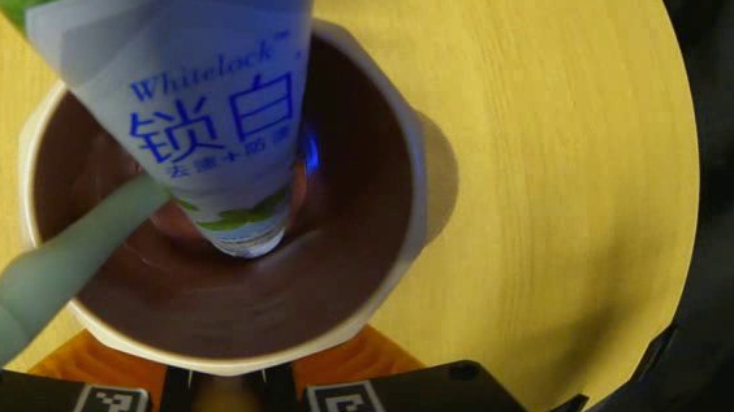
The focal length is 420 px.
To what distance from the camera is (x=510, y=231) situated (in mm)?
314

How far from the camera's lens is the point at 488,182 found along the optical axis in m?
0.301

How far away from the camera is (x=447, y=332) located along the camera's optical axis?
0.308m

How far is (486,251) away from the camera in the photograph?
30.8 cm

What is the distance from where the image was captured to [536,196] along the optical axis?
1.049ft

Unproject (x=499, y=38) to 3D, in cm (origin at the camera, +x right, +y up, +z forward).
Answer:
(11.1, 13.6, 29.1)

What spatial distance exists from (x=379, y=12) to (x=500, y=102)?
11.8 centimetres

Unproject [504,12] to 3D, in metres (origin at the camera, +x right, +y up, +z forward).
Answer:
(0.121, 0.160, 0.288)

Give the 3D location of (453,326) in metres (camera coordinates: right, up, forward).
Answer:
(0.072, -0.107, 0.309)

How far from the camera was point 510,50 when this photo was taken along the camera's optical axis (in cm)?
29.6

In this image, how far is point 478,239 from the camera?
30.5 centimetres

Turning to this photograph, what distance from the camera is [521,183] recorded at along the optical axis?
0.312m

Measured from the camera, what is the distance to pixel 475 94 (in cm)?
28.9
